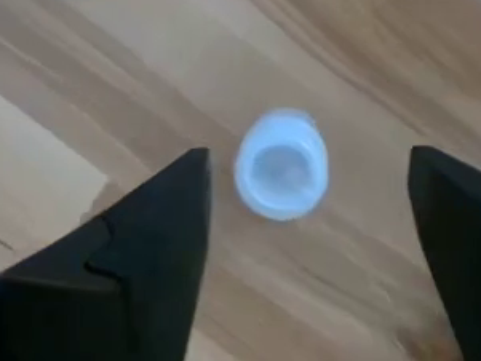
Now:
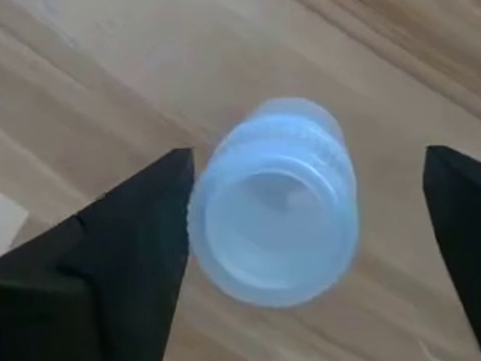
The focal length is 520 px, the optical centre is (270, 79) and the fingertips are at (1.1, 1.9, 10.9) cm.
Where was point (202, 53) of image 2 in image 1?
[234, 76]
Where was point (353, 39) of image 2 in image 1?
[337, 74]
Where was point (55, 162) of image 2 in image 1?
[129, 143]
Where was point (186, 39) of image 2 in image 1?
[224, 66]
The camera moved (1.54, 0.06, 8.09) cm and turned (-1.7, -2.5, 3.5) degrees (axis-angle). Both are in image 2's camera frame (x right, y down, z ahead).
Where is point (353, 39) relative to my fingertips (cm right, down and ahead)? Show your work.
Same point in image 1: (337, 74)
Lens distortion: small
Corrected for the turn = (337, 74) rotated by (1.7, 2.5, -3.5) degrees = (359, 54)
Parallax in y = 54 - 39 = 15 px
Pixels from centre = 54 - 79 = -25 px
Depth = (focal length * move down - pixels from centre * move ahead) / parallax = (520 * 0.06 - (-25) * 8.09) / 15 = (31.2 - (-202.25)) / 15 = 233.45 / 15 = 15.6 cm
Right of the camera = (x - centre x) * depth / focal length = (353 - 270) * 15.6 / 520 = 2.5 cm
Down from the camera = (y - centre y) * depth / focal length = (39 - 79) * 15.6 / 520 = -1.2 cm
Offset = (right, down, depth) - fingertips = (2.5, -1.2, 15.6) - (1.1, 1.9, 10.9) = (1.4, -3.1, 4.7) cm
Is that point where the fingertips would close? no
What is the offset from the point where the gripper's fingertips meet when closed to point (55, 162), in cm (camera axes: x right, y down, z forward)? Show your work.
Same point in image 1: (129, 143)
Lens distortion: small
Corrected for the turn = (129, 143) rotated by (1.7, 2.5, -3.5) degrees = (157, 134)
Parallax in x = 157 - 55 = 102 px
Pixels from centre = 157 - 270 = -113 px
Depth = (focal length * move right - pixels from centre * move ahead) / parallax = (520 * 1.54 - (-113) * 8.09) / 102 = (800.8 - (-914.17)) / 102 = 1714.97 / 102 = 16.8 cm
Right of the camera = (x - centre x) * depth / focal length = (55 - 270) * 16.8 / 520 = -6.9 cm
Down from the camera = (y - centre y) * depth / focal length = (162 - 79) * 16.8 / 520 = 2.7 cm
Offset = (right, down, depth) - fingertips = (-6.9, 2.7, 16.8) - (1.1, 1.9, 10.9) = (-8.0, 0.8, 5.9) cm
Is that point where the fingertips would close? no
